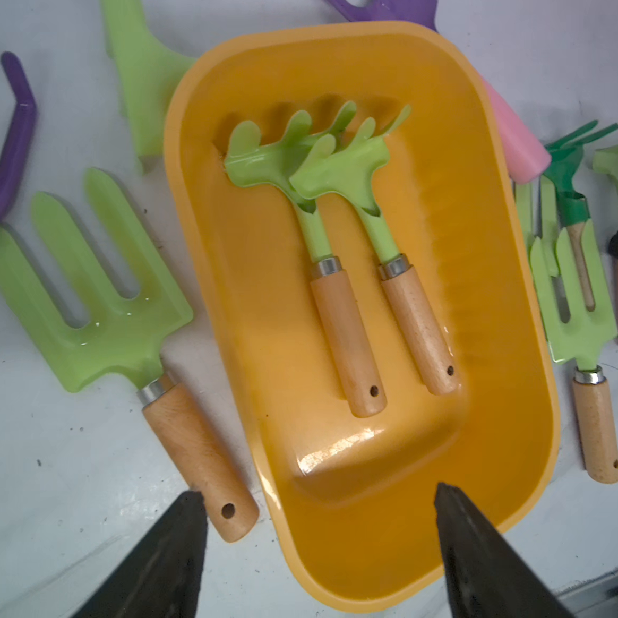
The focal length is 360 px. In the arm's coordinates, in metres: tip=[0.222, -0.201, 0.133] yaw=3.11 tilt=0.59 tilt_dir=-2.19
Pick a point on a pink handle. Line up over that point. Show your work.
Pink handle: at (526, 156)
Where the gripper would land: (258, 429)
Gap right in the image ~ 0.189 m
Gap up in the image ~ 0.141 m
Image right, in the arm's axes = (cos(yaw), sin(yaw)) = (cos(3.11), sin(3.11)) = (-1.000, 0.032)
Image up, in the arm's axes = (-sin(yaw), cos(yaw)) = (-0.032, -1.000)
Move = gap right * image right + gap up * image up = 0.189 * (-1.000, 0.032) + 0.141 * (-0.032, -1.000) = (-0.194, -0.135) m
Goal = tip + move = (0.222, -0.201) + (-0.194, -0.135) = (0.028, -0.336) m
Distance to move = sqrt((-0.194)**2 + (-0.135)**2) = 0.236 m
Already lined up (within 0.02 m)? 0.236 >= 0.02, so no
